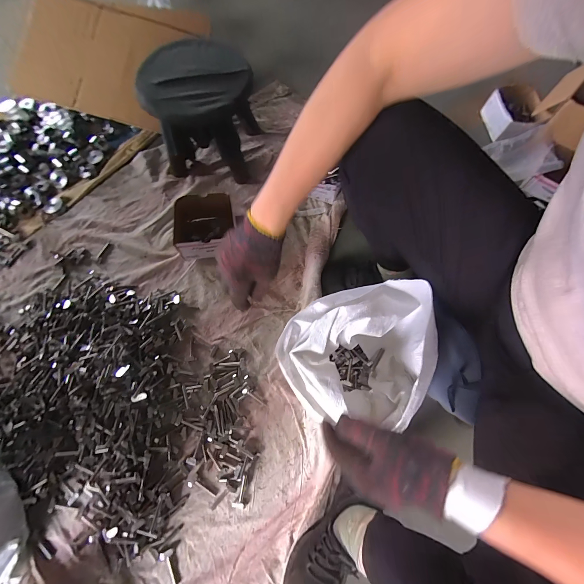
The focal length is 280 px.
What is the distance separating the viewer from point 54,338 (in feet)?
2.082

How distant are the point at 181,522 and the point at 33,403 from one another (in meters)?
0.405

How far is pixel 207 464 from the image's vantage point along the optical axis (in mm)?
573

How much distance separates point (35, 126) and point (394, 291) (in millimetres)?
1181

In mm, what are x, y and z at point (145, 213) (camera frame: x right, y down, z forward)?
(-408, -220, 776)

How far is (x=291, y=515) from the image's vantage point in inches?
21.33

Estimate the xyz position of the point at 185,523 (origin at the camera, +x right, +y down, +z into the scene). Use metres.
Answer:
(-0.209, 0.453, 0.545)

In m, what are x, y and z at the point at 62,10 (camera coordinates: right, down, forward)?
(-0.707, -0.868, 0.859)

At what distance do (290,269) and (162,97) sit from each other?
474 millimetres

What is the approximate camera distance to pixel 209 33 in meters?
0.885

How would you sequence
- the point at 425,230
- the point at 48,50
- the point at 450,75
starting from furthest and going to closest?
the point at 48,50 → the point at 425,230 → the point at 450,75

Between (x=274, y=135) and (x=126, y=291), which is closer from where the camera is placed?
(x=126, y=291)

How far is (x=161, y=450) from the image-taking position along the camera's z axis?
1.871ft

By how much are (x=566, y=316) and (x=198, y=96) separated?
2.420 feet

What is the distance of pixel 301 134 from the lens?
11.74 inches

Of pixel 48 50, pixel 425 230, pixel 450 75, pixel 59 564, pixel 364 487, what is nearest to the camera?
pixel 450 75

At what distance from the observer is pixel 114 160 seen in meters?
0.820

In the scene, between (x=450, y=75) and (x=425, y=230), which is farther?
(x=425, y=230)

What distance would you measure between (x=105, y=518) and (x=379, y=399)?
58.1 centimetres

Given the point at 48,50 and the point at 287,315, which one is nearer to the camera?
the point at 287,315

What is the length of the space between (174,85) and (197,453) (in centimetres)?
80.2

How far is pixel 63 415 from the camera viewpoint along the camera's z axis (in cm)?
58.9

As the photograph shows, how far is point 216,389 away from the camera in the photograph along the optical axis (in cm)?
62.0
